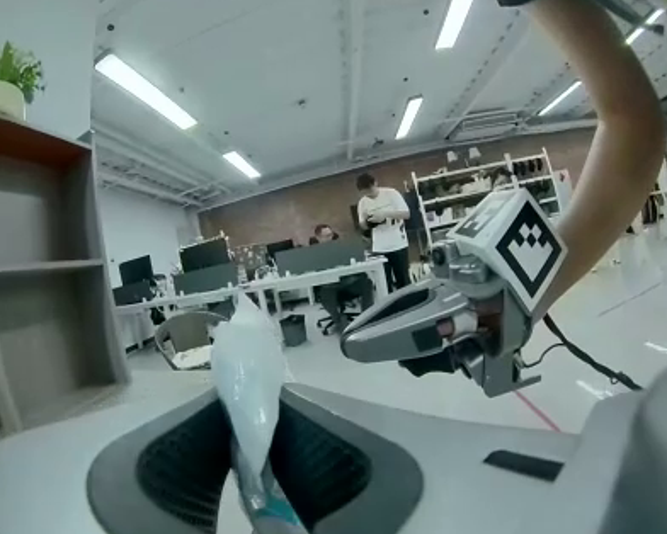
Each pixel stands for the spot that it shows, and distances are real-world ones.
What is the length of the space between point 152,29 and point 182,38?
0.268m

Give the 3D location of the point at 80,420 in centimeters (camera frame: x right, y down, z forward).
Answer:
(-38.1, 26.3, 25.0)

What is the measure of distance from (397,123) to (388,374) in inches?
161.95

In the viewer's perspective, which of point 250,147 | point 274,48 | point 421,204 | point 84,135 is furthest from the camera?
point 421,204

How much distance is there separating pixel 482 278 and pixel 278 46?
272.9 cm

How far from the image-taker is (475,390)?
1422 millimetres

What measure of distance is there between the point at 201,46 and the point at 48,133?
6.983ft

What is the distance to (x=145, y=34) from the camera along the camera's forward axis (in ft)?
3.845

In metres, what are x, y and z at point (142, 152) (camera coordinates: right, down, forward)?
(-2.332, -1.487, 2.475)

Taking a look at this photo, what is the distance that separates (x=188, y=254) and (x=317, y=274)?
141.7 cm

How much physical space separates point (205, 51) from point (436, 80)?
10.271 feet

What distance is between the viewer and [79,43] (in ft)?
1.275

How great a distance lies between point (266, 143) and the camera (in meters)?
3.758

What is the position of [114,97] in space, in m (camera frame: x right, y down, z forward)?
(-1.948, -1.646, 1.569)

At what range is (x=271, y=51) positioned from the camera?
1.953m

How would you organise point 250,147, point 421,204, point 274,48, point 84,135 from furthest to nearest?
1. point 421,204
2. point 250,147
3. point 274,48
4. point 84,135

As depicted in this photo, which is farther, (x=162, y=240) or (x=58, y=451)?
(x=162, y=240)

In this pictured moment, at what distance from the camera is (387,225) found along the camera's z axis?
9.214 ft

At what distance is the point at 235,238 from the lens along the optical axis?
4702 mm

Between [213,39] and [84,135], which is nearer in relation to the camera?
[84,135]

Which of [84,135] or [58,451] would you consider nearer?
[58,451]

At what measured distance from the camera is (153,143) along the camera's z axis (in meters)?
2.593

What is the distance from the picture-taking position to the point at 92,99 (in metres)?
1.421
